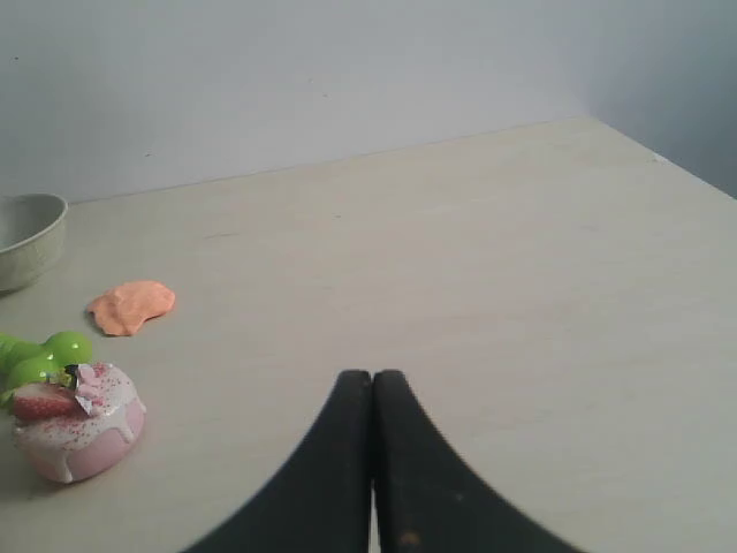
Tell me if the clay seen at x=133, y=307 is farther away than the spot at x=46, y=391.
yep
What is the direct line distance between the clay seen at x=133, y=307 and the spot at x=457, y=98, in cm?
44 centimetres
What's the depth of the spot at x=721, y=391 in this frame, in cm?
34 centimetres
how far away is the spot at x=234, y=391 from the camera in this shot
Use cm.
38 centimetres
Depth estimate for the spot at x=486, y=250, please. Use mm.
493 millimetres
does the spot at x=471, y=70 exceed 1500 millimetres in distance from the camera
nope
